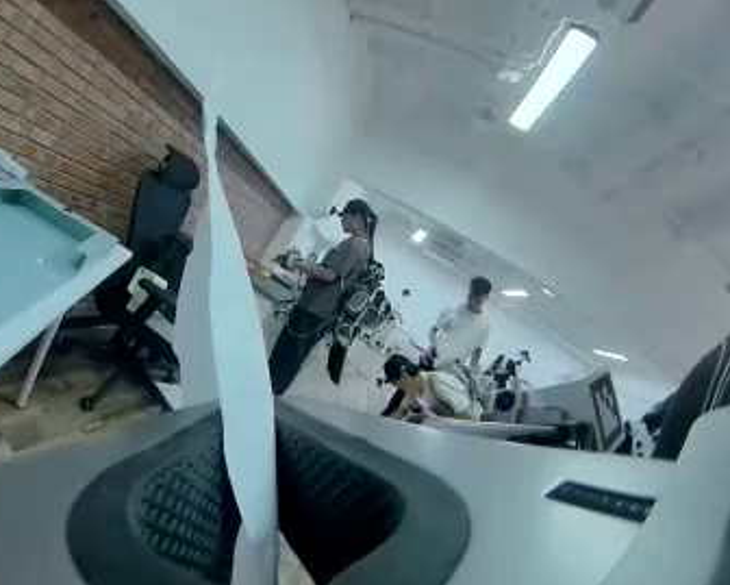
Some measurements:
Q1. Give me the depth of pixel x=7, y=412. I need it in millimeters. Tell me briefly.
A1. In this image, the depth of pixel x=7, y=412 is roughly 655mm.

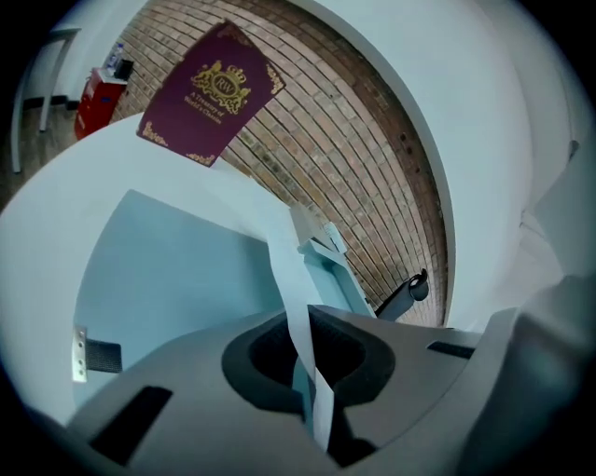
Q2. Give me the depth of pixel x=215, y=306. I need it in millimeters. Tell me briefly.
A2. In this image, the depth of pixel x=215, y=306 is roughly 117mm.

